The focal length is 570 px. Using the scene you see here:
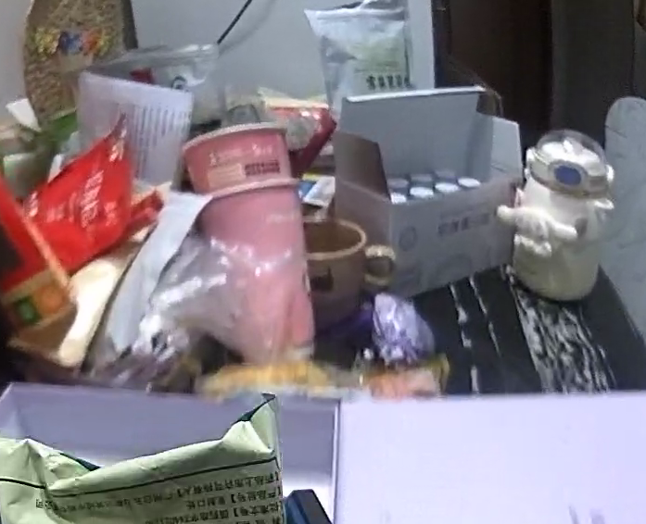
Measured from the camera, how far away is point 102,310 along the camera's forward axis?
0.385m

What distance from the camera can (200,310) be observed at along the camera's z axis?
1.147 ft

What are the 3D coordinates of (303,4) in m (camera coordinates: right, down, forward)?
(-0.007, -0.426, 0.883)

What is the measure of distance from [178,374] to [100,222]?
0.510 ft

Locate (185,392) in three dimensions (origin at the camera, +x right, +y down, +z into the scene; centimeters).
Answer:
(-9.2, 8.8, 37.2)

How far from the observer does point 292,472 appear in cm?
35.0

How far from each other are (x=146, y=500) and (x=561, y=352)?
1.561ft

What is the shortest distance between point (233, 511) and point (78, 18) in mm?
640

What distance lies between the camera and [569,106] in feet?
10.999

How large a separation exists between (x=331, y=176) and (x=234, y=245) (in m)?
0.345

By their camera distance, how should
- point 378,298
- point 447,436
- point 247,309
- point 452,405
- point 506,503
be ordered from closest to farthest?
1. point 506,503
2. point 447,436
3. point 452,405
4. point 247,309
5. point 378,298

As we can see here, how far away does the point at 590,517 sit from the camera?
23.9 cm

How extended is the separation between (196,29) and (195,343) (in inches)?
28.42

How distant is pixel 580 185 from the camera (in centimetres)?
50.7

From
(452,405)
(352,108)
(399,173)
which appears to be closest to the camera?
(452,405)

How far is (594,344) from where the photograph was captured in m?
0.505

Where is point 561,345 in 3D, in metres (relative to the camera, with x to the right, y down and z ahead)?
(0.228, 0.068, 0.503)

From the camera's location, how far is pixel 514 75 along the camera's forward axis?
11.543ft

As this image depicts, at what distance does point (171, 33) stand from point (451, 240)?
24.93 inches

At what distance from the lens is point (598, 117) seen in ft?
10.013

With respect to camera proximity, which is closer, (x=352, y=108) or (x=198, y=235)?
(x=198, y=235)

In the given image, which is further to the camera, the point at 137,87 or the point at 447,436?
the point at 137,87

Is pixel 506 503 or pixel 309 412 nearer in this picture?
pixel 506 503
